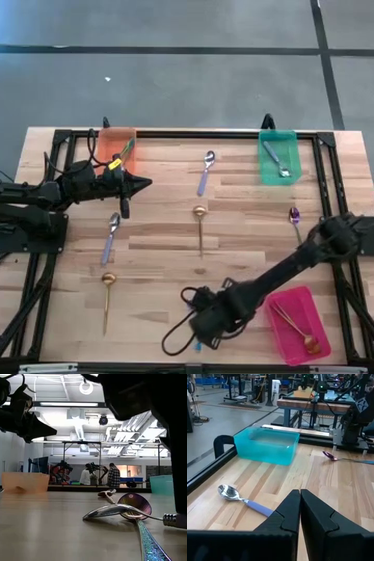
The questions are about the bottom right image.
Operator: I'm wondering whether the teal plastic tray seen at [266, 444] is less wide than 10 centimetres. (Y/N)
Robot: N
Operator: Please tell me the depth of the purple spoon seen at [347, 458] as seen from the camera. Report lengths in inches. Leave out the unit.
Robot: 22.5
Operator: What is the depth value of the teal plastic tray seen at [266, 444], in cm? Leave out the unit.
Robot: 49.6
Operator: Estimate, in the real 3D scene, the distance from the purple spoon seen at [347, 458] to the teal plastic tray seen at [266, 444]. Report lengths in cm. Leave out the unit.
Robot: 27.9
